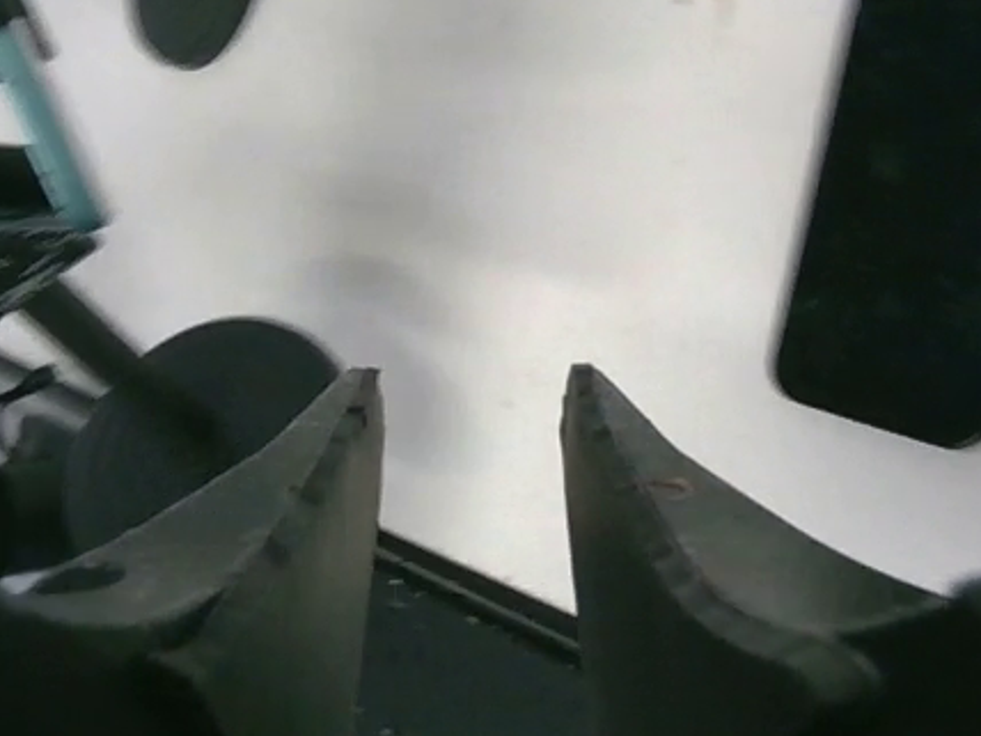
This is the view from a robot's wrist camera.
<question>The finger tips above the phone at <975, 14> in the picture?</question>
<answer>no</answer>
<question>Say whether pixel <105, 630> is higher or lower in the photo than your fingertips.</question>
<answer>lower</answer>
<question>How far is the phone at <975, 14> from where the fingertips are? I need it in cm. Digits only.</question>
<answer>22.5</answer>
